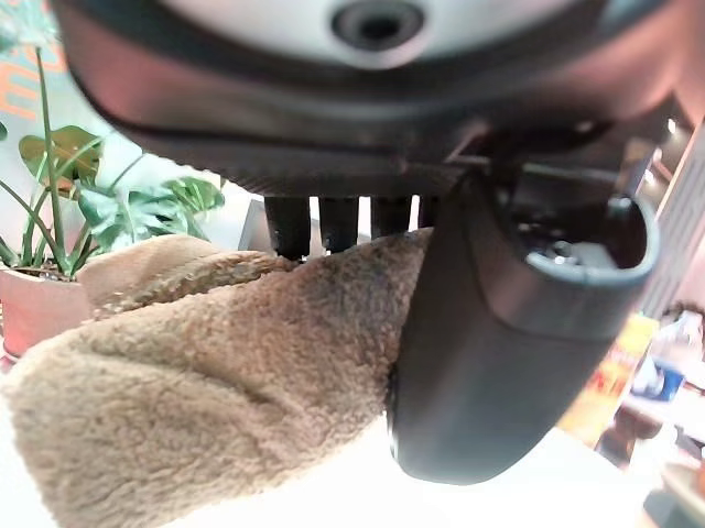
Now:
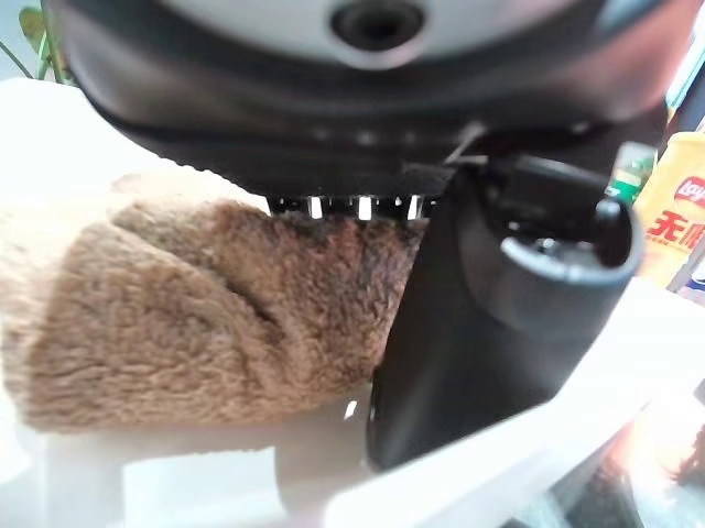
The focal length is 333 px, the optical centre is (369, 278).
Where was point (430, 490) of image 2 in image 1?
out of view
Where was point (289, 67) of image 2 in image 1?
on the gripper
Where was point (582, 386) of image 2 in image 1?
out of view
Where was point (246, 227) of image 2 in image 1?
moved
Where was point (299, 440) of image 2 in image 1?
out of view
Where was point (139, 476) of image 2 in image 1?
out of view
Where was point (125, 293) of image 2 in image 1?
moved
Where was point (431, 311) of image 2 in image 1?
on the gripper
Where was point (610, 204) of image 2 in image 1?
on the gripper
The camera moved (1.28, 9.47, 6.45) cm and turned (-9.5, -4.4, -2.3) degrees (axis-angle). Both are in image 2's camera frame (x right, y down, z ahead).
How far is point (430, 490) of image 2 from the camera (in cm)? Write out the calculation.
In image 1: out of view, so can't triangulate
Estimated depth ≈ 8.3 cm
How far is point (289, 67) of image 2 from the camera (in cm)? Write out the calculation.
In image 1: it moves with the camera, so can't triangulate
Estimated depth ≈ 4.7 cm
